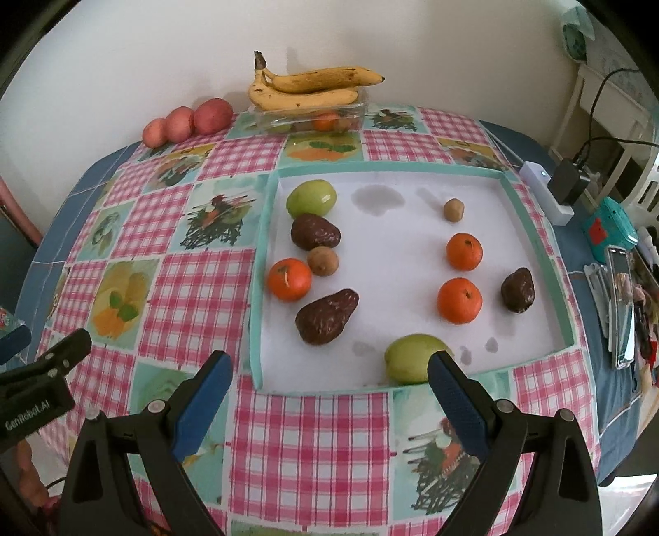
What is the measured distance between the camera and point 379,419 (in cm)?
16.2

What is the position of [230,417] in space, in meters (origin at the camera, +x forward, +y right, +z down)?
(0.167, -0.077, 0.105)

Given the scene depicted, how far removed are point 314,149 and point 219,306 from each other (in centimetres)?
23.7

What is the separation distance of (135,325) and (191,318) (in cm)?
7.6

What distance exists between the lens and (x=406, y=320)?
19.6 centimetres

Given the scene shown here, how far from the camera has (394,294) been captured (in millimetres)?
207

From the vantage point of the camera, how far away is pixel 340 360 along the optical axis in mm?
185

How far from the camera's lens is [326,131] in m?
0.339

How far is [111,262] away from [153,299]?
124 mm

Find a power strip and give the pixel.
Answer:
(544, 192)

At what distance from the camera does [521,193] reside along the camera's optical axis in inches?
10.21

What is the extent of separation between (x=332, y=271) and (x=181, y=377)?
0.162m

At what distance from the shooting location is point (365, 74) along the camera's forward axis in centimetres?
27.8

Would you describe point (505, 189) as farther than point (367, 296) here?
Yes

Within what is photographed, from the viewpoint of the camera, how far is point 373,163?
0.249 m

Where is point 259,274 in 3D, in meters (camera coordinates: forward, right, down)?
(0.200, -0.056, -0.007)

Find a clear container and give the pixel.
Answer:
[309, 118]

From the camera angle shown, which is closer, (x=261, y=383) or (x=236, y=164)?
(x=261, y=383)

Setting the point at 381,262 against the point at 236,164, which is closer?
the point at 381,262
